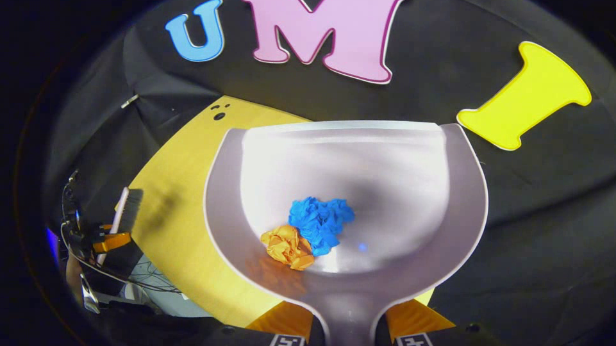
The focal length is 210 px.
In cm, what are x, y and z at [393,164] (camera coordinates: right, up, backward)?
(6.6, 0.8, -14.8)

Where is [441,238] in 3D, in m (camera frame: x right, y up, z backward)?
(0.086, -0.047, -0.106)

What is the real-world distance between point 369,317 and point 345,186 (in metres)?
0.10

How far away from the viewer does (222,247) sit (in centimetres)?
10.6

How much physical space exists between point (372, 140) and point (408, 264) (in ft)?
0.36

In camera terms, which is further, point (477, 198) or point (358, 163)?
point (358, 163)

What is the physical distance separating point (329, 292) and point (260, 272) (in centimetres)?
4.3

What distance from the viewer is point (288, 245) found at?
131mm

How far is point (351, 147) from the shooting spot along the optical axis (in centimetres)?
16.2

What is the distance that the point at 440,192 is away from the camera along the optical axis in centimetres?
13.0

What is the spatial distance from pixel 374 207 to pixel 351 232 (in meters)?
0.03

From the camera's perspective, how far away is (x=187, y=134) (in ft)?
1.66

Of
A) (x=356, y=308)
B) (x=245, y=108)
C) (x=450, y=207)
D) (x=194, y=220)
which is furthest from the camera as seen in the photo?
(x=245, y=108)

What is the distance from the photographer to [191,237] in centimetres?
35.3

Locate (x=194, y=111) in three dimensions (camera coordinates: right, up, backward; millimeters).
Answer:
(-376, 230, -567)

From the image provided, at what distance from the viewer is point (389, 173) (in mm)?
147

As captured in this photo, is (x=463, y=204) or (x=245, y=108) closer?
(x=463, y=204)

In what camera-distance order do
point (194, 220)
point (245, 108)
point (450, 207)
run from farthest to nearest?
1. point (245, 108)
2. point (194, 220)
3. point (450, 207)

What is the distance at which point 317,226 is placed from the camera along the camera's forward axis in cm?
13.8

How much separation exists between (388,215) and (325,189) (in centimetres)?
5.2

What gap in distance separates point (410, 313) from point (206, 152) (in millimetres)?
514

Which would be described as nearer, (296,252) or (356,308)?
(356,308)

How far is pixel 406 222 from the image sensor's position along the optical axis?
12.8cm
